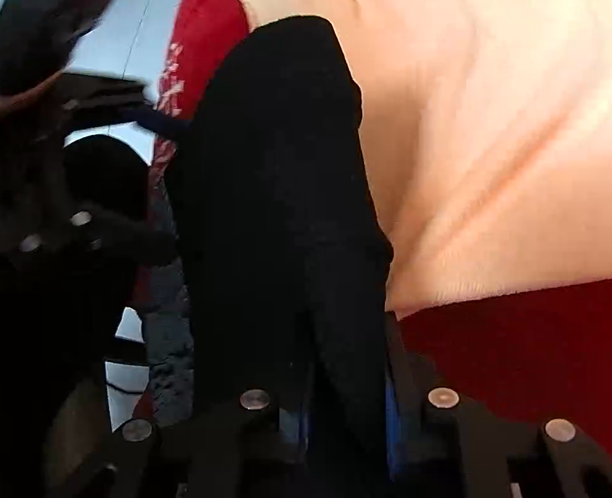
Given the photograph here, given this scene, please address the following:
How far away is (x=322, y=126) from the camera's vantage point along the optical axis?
0.418 ft

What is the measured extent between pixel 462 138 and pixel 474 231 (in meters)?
0.055

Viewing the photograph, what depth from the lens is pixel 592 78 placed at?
0.187 m

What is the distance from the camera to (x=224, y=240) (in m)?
0.138

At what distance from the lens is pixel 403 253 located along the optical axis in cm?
17.5

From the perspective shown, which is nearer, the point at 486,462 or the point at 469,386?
the point at 486,462

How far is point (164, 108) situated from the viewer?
244 millimetres

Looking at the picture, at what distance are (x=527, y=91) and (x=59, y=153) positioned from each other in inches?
10.17

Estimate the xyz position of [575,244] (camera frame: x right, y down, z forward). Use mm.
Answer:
(140, 0, 169)

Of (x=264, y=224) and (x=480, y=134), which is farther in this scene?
(x=480, y=134)

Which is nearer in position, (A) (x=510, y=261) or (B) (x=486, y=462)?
(B) (x=486, y=462)

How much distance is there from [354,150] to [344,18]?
0.177 metres

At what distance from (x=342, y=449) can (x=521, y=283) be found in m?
0.129

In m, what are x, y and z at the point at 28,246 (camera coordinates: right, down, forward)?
(-0.108, 0.001, 0.122)

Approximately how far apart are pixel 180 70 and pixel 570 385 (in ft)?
1.048

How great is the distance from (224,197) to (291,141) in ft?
0.107

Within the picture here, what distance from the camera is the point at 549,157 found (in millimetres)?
184

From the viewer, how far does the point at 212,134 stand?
0.148m

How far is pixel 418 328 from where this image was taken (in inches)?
6.96

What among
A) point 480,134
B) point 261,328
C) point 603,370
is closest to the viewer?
point 261,328

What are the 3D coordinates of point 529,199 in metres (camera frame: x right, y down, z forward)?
(0.117, -0.025, 0.181)

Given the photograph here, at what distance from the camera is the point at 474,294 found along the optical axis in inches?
6.67

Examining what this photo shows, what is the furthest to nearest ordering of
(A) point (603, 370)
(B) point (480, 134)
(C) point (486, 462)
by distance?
(B) point (480, 134) → (A) point (603, 370) → (C) point (486, 462)
